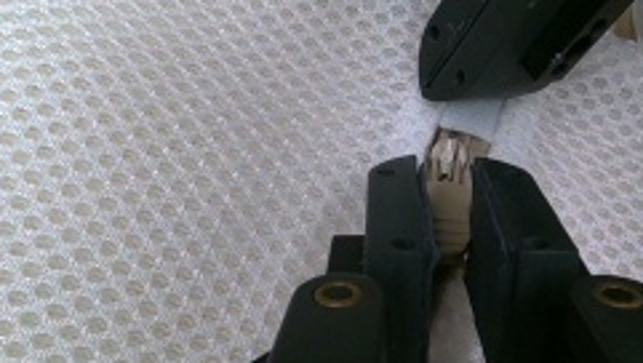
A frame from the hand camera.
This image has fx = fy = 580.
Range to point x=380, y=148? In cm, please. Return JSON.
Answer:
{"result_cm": 12.3}
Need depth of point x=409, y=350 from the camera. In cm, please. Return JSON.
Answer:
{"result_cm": 7.5}
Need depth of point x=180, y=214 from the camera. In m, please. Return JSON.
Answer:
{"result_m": 0.118}
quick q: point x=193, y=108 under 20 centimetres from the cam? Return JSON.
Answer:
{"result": true}
